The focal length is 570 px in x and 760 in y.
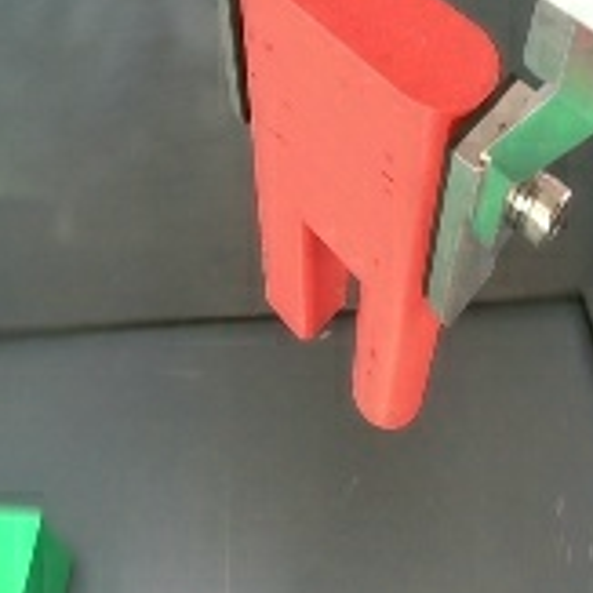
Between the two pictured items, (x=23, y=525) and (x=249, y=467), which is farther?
(x=249, y=467)

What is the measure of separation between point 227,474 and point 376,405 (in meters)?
0.184

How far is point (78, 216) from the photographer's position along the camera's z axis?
0.366 meters

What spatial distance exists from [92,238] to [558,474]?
0.312 metres

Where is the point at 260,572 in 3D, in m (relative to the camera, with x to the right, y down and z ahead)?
(-0.020, 0.115, 0.315)

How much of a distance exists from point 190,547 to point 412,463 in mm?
135

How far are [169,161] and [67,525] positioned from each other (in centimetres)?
17.2

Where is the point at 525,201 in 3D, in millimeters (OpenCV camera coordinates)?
(43, -13, 103)

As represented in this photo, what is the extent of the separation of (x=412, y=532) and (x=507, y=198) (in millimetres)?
251

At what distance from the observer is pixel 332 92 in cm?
11.8

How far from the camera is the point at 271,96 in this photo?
0.137 meters

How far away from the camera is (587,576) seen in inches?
12.30

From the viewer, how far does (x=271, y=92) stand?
136mm

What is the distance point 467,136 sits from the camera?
102 millimetres

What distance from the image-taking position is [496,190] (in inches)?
4.04

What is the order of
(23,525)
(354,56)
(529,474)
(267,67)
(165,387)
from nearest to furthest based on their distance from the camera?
(354,56) < (267,67) < (23,525) < (529,474) < (165,387)

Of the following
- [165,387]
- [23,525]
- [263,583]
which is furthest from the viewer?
[165,387]

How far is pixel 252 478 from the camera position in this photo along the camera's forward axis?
13.39 inches

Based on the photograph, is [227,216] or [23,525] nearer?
[23,525]

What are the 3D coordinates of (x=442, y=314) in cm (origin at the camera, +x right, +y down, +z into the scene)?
(3.4, 0.3, 13.0)

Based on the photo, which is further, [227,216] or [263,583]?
[227,216]

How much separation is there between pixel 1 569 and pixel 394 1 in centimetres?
26.0

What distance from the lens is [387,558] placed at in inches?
12.52
